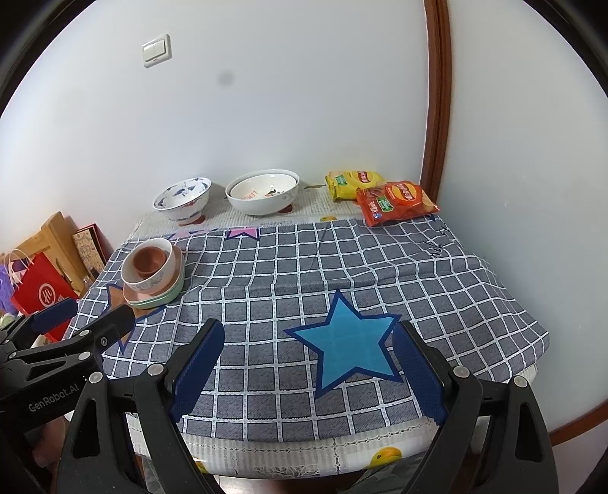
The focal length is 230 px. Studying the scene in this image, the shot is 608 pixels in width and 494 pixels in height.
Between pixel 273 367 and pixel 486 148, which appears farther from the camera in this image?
pixel 486 148

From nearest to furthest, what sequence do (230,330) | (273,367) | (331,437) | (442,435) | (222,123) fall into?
(442,435)
(331,437)
(273,367)
(230,330)
(222,123)

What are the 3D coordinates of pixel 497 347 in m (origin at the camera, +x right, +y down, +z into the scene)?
(0.298, 0.139, 0.259)

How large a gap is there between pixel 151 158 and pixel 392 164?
0.774 m

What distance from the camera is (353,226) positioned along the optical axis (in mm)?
513

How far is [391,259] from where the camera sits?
1.420ft

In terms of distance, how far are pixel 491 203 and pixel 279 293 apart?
556mm

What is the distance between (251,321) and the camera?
35.1 cm

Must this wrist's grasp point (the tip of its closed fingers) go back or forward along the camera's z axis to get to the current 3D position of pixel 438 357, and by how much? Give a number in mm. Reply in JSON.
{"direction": "back", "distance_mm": 49}

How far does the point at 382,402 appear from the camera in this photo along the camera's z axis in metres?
0.242

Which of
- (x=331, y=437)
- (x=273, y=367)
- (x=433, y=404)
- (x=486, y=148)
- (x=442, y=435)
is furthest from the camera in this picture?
(x=486, y=148)

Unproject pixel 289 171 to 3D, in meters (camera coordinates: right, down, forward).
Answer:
(-0.054, -0.245, 0.625)

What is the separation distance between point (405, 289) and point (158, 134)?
76.2 centimetres

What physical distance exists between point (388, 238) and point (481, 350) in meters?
0.292

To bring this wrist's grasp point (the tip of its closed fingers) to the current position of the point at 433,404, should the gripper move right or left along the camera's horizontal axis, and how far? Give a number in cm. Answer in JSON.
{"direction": "right", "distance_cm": 4.5}

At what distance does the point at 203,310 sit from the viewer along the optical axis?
0.360 meters

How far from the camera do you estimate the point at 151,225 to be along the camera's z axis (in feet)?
1.942

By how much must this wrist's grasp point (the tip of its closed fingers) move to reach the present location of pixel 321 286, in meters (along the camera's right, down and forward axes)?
(0.019, 0.007, 0.244)

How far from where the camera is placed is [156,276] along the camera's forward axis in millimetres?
343

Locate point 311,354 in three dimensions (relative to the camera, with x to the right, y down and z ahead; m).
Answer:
(0.004, 0.131, 0.303)

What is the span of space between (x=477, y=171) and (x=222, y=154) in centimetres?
72.1

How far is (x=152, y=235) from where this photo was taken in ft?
1.809

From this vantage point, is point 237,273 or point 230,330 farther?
point 237,273

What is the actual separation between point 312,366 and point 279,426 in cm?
9.4

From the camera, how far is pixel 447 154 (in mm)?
590

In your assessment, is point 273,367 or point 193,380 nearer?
point 193,380

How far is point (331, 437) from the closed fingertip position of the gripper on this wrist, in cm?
19.5
